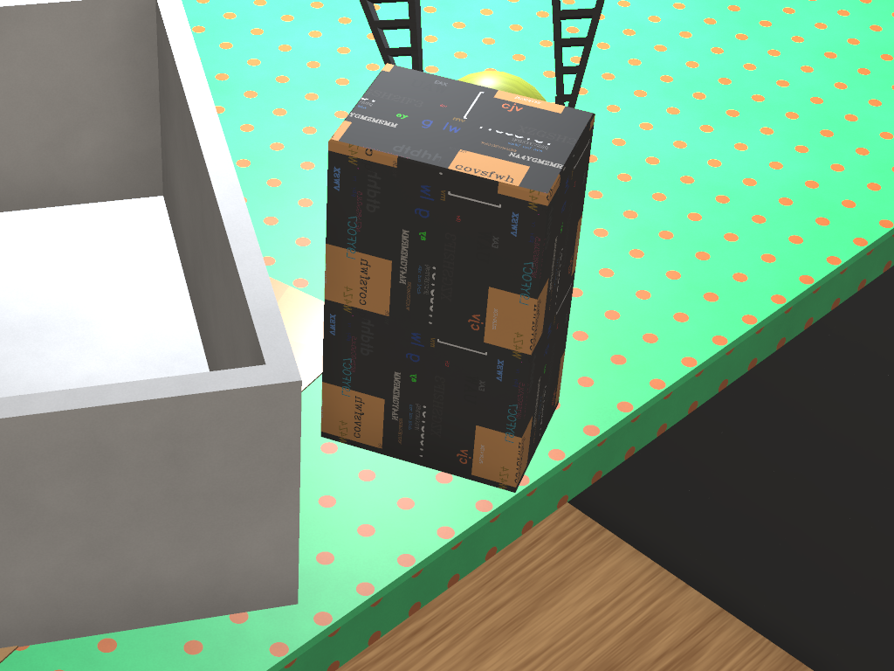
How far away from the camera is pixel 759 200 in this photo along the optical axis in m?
1.041

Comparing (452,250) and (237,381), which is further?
(452,250)

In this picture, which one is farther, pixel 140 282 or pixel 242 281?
pixel 140 282

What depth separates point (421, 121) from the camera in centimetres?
78.9

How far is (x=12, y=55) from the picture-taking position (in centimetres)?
93.3

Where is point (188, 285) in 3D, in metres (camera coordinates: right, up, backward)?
(-0.125, 0.024, -0.945)

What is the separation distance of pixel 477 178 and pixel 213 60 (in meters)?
0.395

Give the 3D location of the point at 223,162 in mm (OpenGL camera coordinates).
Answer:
(-94, 73, -828)

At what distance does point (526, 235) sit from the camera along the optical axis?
770mm

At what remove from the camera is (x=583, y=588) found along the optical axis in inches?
81.57

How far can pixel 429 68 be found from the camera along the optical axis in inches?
44.23

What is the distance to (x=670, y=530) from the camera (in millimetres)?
2067

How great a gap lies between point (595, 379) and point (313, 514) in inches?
6.30

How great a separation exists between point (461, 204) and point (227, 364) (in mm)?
135

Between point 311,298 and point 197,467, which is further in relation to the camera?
point 311,298

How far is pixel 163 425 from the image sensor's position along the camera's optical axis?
71.8 cm

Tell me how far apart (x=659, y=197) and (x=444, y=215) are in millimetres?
284
